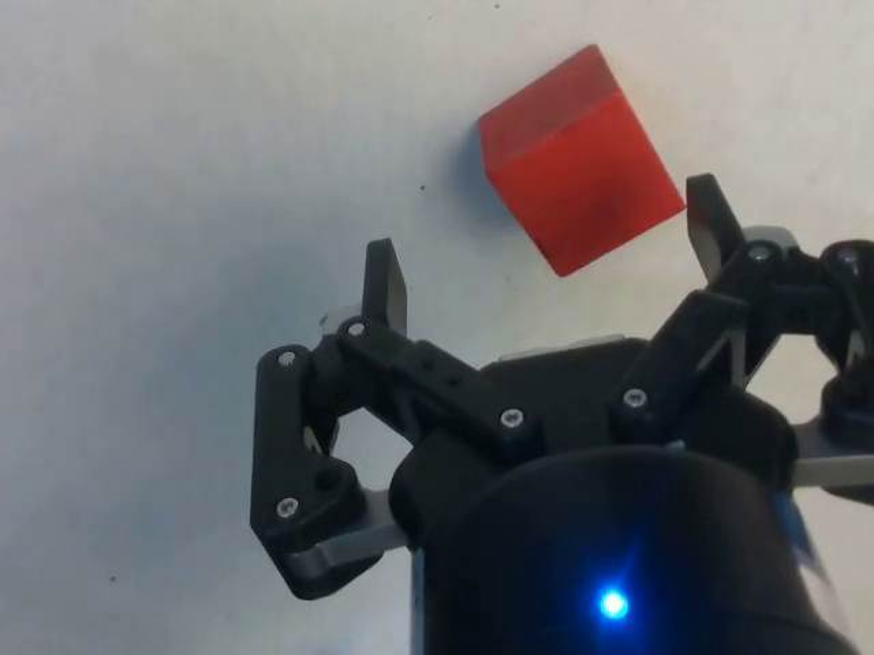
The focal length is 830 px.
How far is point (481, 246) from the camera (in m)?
0.342
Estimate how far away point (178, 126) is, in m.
0.313
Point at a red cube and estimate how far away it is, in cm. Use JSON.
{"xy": [575, 167], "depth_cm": 26.8}
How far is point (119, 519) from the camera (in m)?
0.436
